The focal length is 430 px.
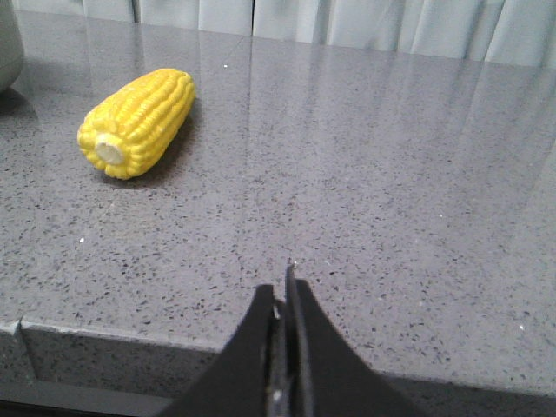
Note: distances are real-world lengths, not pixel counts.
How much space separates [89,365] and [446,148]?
33.1cm

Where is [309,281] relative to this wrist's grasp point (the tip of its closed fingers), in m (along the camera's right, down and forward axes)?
(0.015, 0.011, 0.105)

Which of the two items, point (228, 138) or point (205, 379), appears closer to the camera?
point (205, 379)

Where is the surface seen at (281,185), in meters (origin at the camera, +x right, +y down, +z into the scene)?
(0.005, -0.009, 0.304)

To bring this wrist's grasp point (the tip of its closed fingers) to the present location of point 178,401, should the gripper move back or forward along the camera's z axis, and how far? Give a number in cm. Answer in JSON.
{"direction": "back", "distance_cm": 5.1}

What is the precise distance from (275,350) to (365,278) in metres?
0.145

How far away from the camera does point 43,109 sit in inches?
14.94

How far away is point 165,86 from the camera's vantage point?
328mm

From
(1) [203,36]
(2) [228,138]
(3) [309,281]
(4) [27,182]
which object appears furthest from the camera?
(1) [203,36]

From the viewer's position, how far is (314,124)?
1.343 ft

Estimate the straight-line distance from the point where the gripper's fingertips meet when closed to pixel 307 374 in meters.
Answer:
0.044

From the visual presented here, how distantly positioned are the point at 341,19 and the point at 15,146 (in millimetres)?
554

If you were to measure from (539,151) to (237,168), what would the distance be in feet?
0.936

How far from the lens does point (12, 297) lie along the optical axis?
196 millimetres

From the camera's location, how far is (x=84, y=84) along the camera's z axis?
44.6 centimetres

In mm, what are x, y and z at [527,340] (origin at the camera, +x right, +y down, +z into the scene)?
(117, 66, 200)

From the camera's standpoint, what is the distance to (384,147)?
0.378 metres

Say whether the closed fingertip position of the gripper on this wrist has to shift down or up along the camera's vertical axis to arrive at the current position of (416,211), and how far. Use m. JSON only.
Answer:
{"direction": "up", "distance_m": 0.023}

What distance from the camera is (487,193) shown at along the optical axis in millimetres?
322

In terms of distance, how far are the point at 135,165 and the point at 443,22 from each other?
61.5 cm

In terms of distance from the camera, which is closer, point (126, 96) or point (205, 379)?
point (205, 379)

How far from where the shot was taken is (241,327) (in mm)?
89

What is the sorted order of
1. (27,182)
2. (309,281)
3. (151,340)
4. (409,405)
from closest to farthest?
1. (409,405)
2. (151,340)
3. (309,281)
4. (27,182)

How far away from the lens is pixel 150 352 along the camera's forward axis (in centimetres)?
18.6

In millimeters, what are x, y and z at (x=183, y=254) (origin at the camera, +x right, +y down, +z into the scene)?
(-49, 30, 231)

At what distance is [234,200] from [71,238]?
98 millimetres

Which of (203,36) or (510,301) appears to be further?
(203,36)
